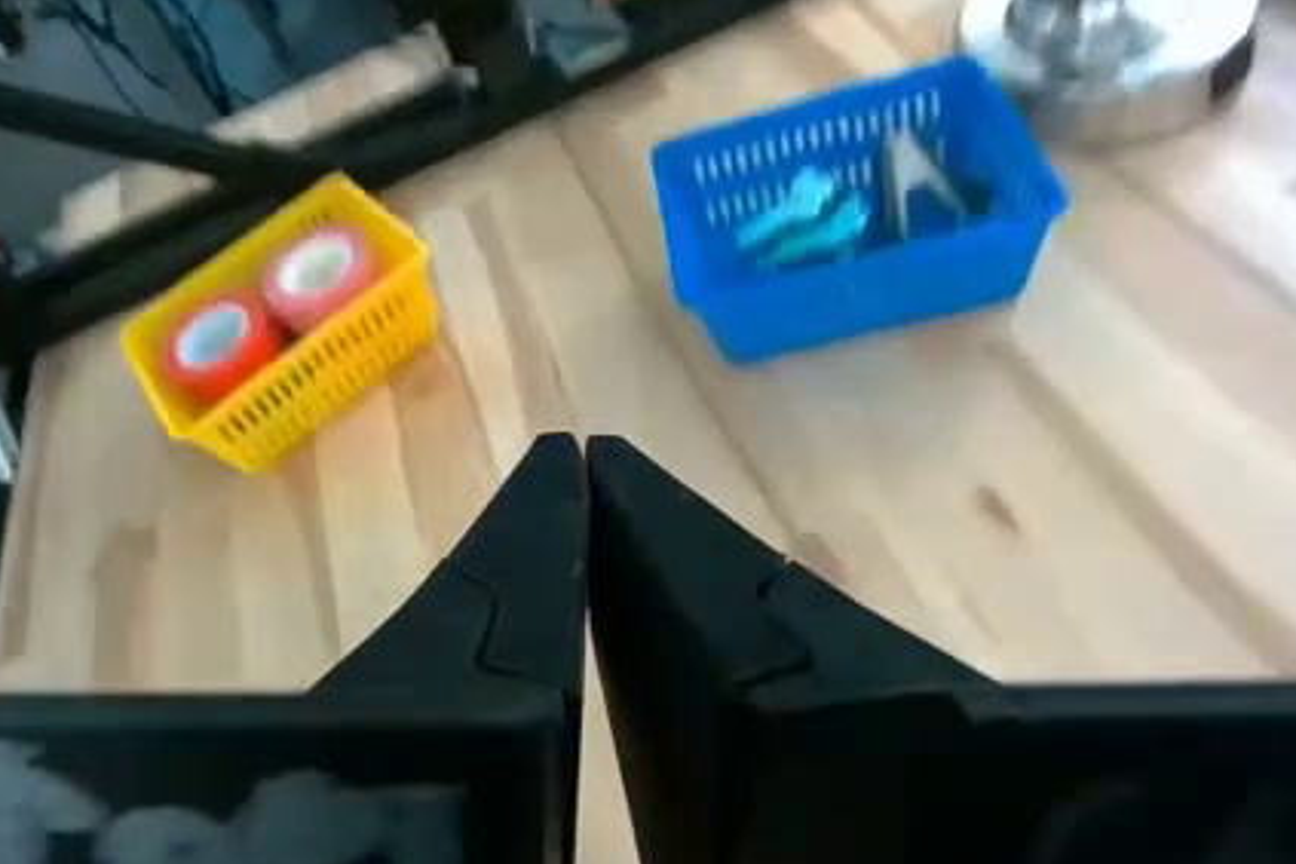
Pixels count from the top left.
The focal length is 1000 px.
### Does the width of the blue bin at column 877, row 286 exceed 30 centimetres?
A. No B. Yes
A

### To get the blue bin at column 877, row 286 to the horizontal middle of the wrist-camera image, which way does it need to be moved sideways?
A. left B. right
A

### To end up at the blue bin at column 877, row 286, should the yellow bin at column 310, row 387 be nudged left or right?
A. right B. left
A

